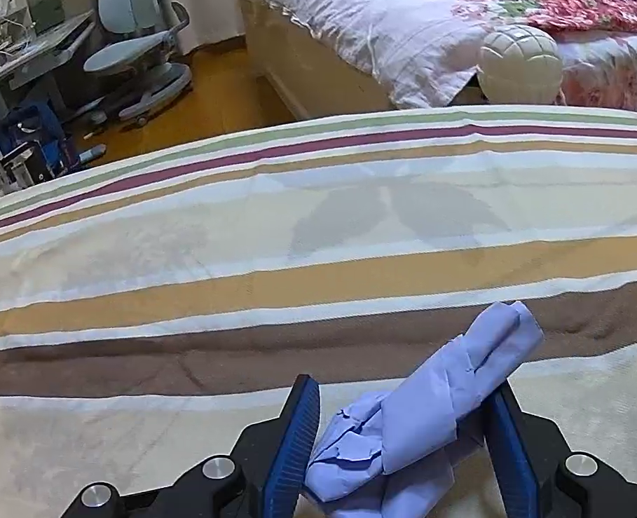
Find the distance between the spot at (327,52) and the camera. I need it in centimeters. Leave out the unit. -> 68.1
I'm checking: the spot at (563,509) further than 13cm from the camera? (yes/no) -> No
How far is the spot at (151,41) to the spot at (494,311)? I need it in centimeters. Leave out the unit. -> 215.3
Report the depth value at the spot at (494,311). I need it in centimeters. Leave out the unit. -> 10.0
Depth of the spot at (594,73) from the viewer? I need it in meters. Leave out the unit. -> 0.420
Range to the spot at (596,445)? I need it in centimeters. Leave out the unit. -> 10.6
